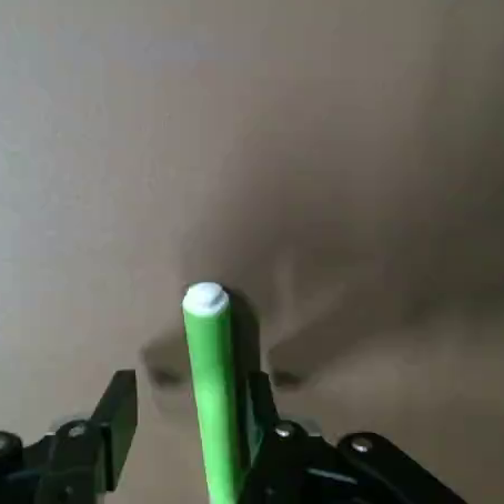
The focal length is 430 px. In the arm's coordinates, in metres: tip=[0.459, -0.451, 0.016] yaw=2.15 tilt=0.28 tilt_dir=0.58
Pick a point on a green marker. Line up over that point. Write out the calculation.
Green marker: at (215, 383)
Going straight down, the gripper lands at: (193, 390)
Error right in the picture ~ 0.008 m
Error up in the picture ~ 0.005 m
Picture right, in the arm's axes = (cos(yaw), sin(yaw)) = (cos(2.15), sin(2.15)) = (-0.547, 0.837)
Picture up, in the arm's axes = (-sin(yaw), cos(yaw)) = (-0.837, -0.547)
Move = error right * picture right + error up * picture up = 0.008 * (-0.547, 0.837) + 0.005 * (-0.837, -0.547) = (-0.009, 0.004) m
New position = tip + move = (0.459, -0.451) + (-0.009, 0.004) = (0.450, -0.447) m
Distance to move = sqrt((-0.009)**2 + 0.004**2) = 0.010 m
Lined up to begin with (within 0.02 m)? 0.010 < 0.02, so yes
